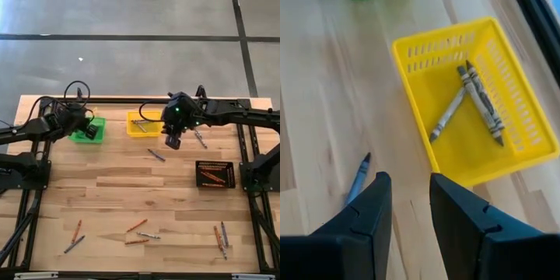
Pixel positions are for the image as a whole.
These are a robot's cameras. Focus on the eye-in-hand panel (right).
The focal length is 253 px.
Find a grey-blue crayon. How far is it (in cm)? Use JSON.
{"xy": [357, 180], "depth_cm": 26.2}
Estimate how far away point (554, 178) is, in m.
0.269
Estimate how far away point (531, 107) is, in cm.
23.5
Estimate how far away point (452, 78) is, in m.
0.295
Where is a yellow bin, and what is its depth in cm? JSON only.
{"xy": [541, 148], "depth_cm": 23.2}
